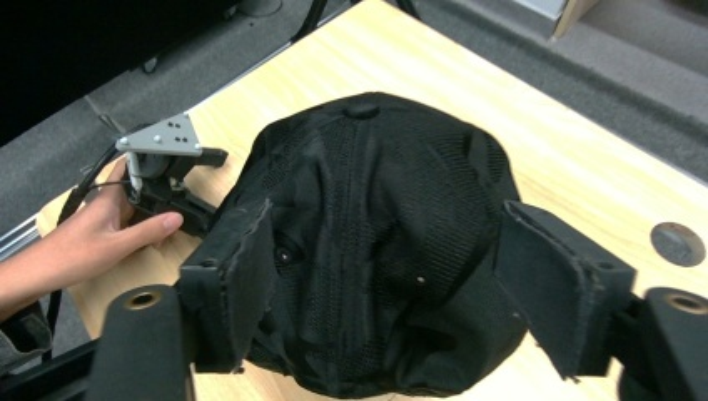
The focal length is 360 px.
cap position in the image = (376,167)
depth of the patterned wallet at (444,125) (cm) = Patterned wallet not visible.
